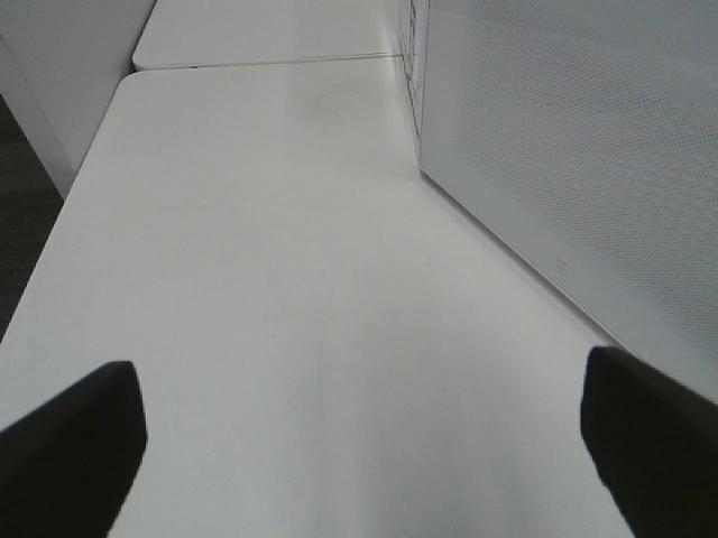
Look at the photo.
Which one is deeper in the image, pixel <662, 22> or the microwave door near <583, 146>? microwave door near <583, 146>
What's the distance to pixel <160, 499> from the camera position? Report lengths in meters. Digits only. 0.352
how far the microwave door near <583, 146> from pixel <700, 294>
Report lengths in meters. Digits only. 0.110
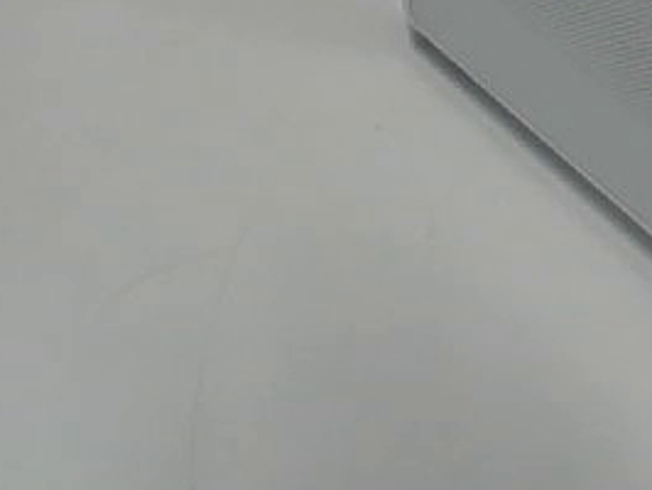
Which one is deeper in the image, pixel <599, 486> or pixel <84, 246>? pixel <84, 246>
What's the distance to pixel <403, 40> from the camera position? Report lengths in meters. Digits only. 0.550
how far pixel <462, 140> from pixel <84, 246>
Report lengths in meters. Digits only. 0.162
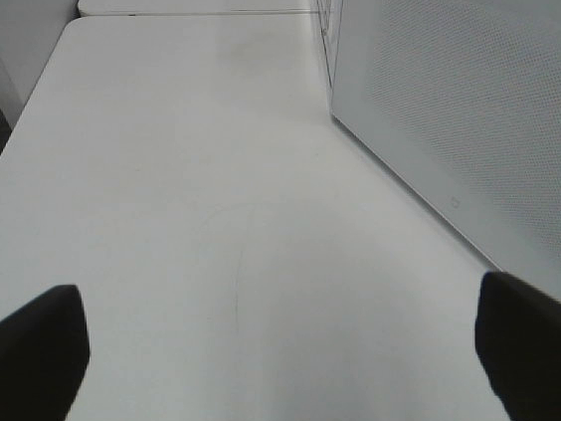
Which one is deeper in the image, pixel <0, 209> or pixel <446, 348>? pixel <0, 209>
What's the distance to pixel <484, 126> from the camera position? Report lengths in meters. Digits only. 0.362
how far pixel <484, 126> from the white dotted panel near <477, 95>
Report lengths in meters. Digits only. 0.024
